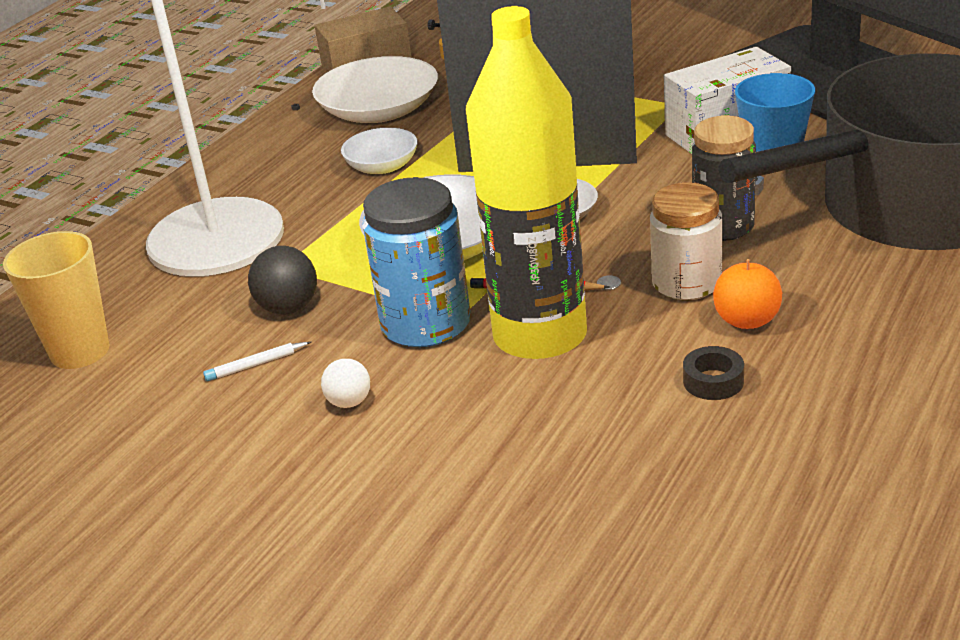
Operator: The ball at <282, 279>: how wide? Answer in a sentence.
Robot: It measures about 0.06 m.
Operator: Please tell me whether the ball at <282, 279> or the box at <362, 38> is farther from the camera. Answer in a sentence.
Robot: The box sits farther back.
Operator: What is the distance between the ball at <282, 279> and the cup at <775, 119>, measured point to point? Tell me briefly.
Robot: Estimated: 0.54 m.
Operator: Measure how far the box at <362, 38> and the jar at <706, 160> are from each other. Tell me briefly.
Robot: Approximately 0.61 m.
